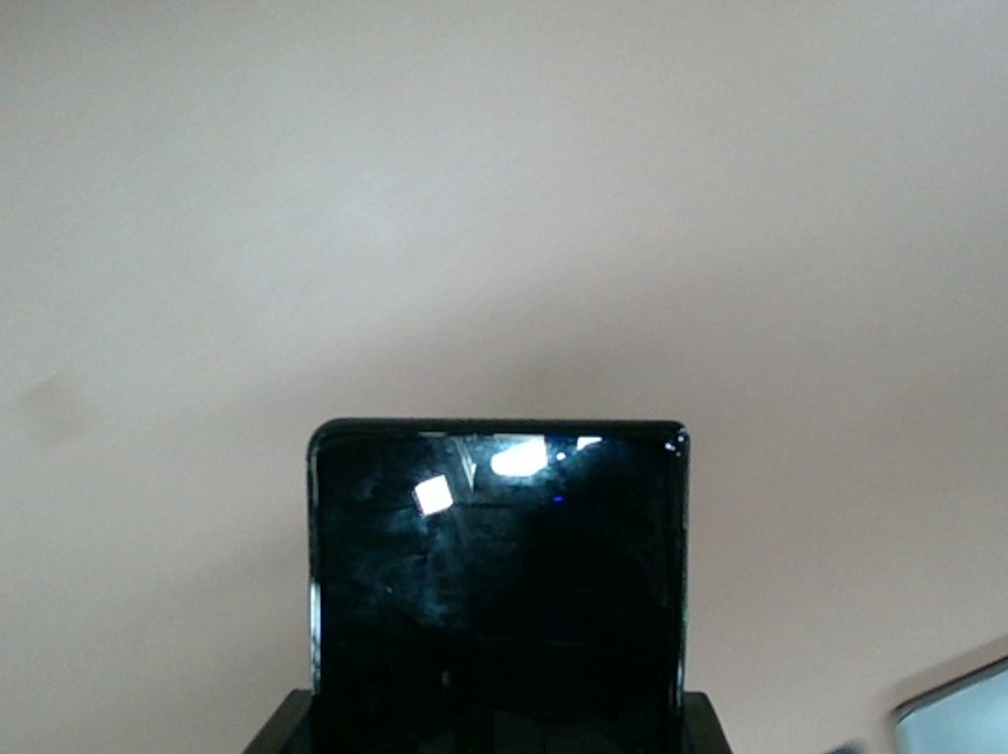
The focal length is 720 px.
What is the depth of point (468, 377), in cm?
38.1
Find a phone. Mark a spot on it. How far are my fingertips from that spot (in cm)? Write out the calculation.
Where the fingertips would meet: at (497, 720), depth ≈ 16.4 cm
Phone: at (496, 561), depth ≈ 13.6 cm
Ahead = object depth - fingertip depth = 13.6 - 16.4 = -2.8 cm
Right of the fingertips ≈ 0.2 cm
Down from the fingertips ≈ -4.1 cm
Total distance = √(ahead² + right² + down²) = √((-2.8)² + 0.2² + (-4.1)²) = 5.0 cm
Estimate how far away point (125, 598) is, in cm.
38.0
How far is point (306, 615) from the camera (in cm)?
39.7
